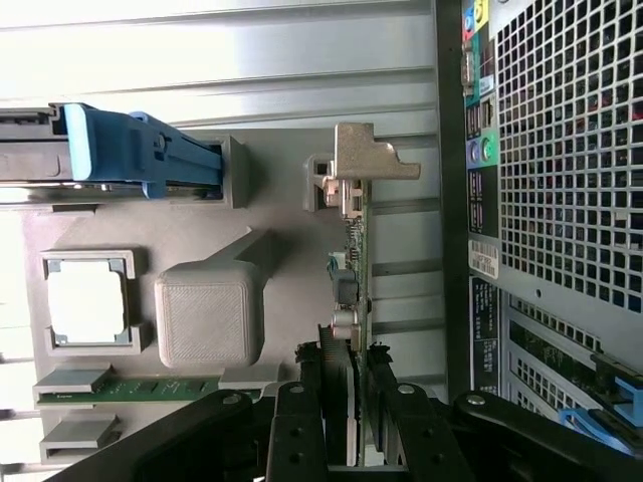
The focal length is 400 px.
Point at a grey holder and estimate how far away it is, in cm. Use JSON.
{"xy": [208, 298], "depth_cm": 10.8}
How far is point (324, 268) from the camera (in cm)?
25.2
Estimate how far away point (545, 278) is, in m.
0.162
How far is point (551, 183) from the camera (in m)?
0.156
